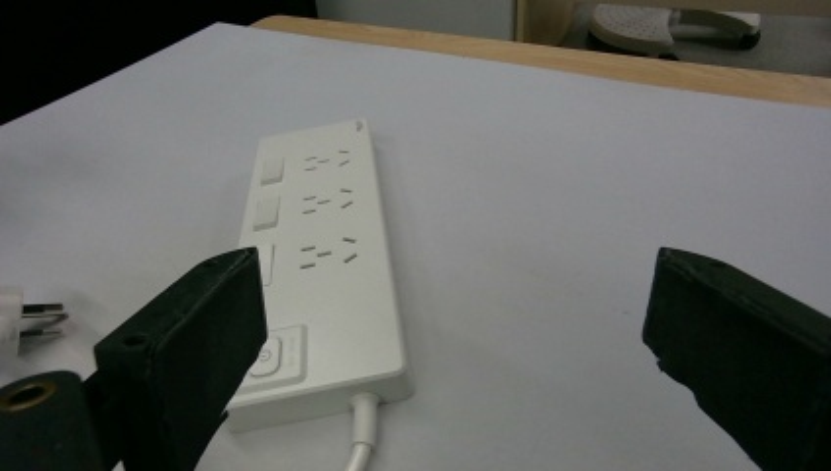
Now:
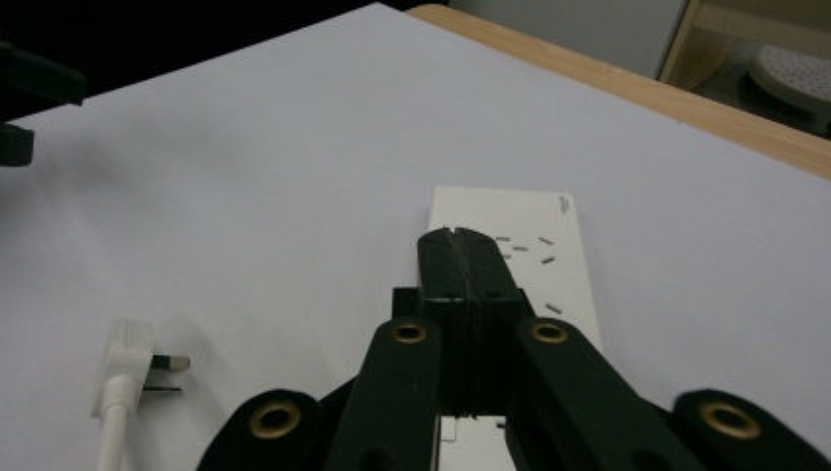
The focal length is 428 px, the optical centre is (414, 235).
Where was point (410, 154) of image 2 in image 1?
[250, 128]
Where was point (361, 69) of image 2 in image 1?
[206, 77]
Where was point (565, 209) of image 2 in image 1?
[359, 128]
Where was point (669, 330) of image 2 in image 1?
[447, 192]
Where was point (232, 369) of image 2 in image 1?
[106, 308]
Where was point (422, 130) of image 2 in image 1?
[259, 109]
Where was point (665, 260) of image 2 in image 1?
[448, 150]
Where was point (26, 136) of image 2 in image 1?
moved
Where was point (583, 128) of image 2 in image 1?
[391, 78]
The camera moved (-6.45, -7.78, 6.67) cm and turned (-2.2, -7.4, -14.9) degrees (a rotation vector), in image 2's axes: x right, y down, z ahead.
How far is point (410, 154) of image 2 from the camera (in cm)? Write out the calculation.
Same point in image 1: (250, 128)
Lens distortion: small
With the camera's turn undone = (250, 128) rotated by (2.2, 7.4, 14.9) degrees = (342, 84)
Shift in y = 84 - 154 = -70 px
Pixels from centre = 84 - 235 = -151 px
Depth = (focal length * move down - pixels from centre * move ahead) / shift = (428 * (-7.78) - (-151) * 6.67) / (-70) = (-3329.84 - (-1007.17)) / (-70) = -2322.67 / (-70) = 33.2 cm
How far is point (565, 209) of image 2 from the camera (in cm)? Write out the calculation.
Same point in image 1: (359, 128)
Lens distortion: small
With the camera's turn undone = (359, 128) rotated by (2.2, 7.4, 14.9) degrees = (445, 107)
Shift in x = 445 - 565 = -120 px
Pixels from centre = 445 - 414 = 31 px
Depth = (focal length * move right - pixels from centre * move ahead) / shift = (428 * (-6.45) - 31 * 6.67) / (-120) = (-2760.6 - 206.77) / (-120) = -2967.37 / (-120) = 24.7 cm
